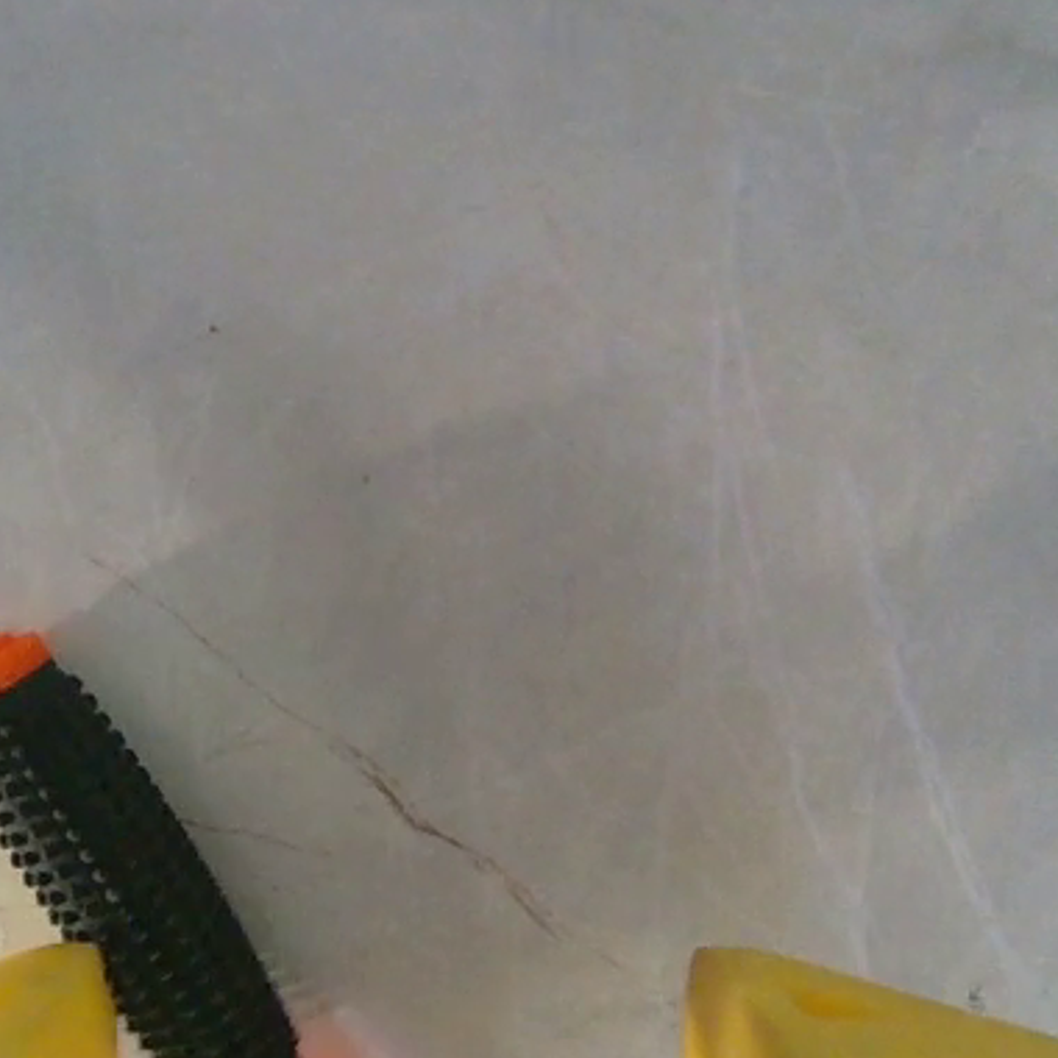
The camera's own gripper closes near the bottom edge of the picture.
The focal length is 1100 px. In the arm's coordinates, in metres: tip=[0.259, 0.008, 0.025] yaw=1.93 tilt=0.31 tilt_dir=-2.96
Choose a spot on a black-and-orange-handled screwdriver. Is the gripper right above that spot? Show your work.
Black-and-orange-handled screwdriver: pixel (115, 886)
Going straight down, the gripper lands at: (392, 953)
Error right in the picture ≈ -0.024 m
Error up in the picture ≈ 0.010 m
Picture right, in the arm's axes = (cos(yaw), sin(yaw)) = (cos(1.93), sin(1.93)) = (-0.352, 0.936)
Picture up, in the arm's axes = (-sin(yaw), cos(yaw)) = (-0.936, -0.352)
Move = error right × picture right + error up × picture up = -0.024 × (-0.352, 0.936) + 0.010 × (-0.936, -0.352) = (-0.001, -0.026) m
New position = tip + move = (0.259, 0.008) + (-0.001, -0.026) = (0.258, -0.018) m
Distance to move = √((-0.001)² + (-0.026)²) = 0.026 m
Lined up (within 0.02 m)? 0.026 ≥ 0.02, so no
